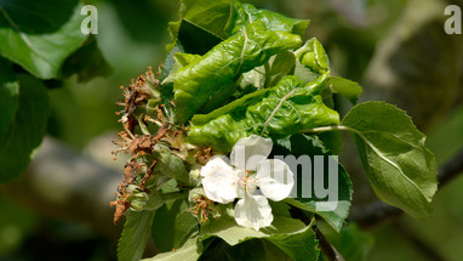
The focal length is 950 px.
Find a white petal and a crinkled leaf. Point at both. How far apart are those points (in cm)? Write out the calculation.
White petal: pixel (219, 180), depth ≈ 36.4 cm
Crinkled leaf: pixel (268, 115), depth ≈ 36.7 cm
Gap across the image ≈ 3.1 cm
Depth gap = 36.7 - 36.4 = 0.3 cm
Straight-line distance = √(gap across the image² + depth gap²) = √(3.1² + 0.3²) = 3.1 cm
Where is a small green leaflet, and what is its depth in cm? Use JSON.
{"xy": [274, 233], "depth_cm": 36.6}
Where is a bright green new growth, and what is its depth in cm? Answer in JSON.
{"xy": [227, 66], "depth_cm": 36.8}
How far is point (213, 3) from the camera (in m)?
0.396
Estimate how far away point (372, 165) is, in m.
0.392
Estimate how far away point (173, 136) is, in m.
0.378
